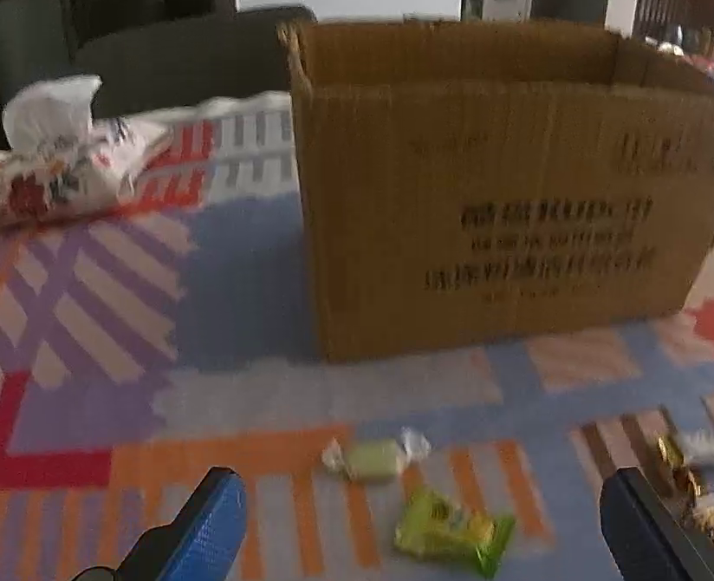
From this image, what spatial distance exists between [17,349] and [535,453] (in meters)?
0.334

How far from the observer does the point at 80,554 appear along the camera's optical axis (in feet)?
0.670

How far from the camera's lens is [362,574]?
0.198 m

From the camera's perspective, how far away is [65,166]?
0.413 m

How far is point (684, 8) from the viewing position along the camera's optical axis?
197.4cm

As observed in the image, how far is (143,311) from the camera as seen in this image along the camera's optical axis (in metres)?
0.336

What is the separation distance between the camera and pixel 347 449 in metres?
0.237

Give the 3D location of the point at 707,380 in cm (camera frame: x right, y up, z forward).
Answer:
(20.4, -5.0, 26.1)

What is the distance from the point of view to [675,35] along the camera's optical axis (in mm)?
1986

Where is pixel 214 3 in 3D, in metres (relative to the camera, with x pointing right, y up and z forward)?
(-0.390, 0.748, 1.219)

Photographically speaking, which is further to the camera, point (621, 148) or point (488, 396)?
point (488, 396)

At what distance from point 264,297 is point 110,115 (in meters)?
0.503

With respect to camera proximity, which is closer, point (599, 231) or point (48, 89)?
point (599, 231)

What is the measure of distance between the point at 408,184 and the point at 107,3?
58.60 inches

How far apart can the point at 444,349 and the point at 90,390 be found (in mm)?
209

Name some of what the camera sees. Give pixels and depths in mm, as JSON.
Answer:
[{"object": "table stand dark upholstered chairs", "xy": [188, 59], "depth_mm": 669}]

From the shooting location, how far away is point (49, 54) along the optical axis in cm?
129.6

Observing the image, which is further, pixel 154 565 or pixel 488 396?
pixel 488 396
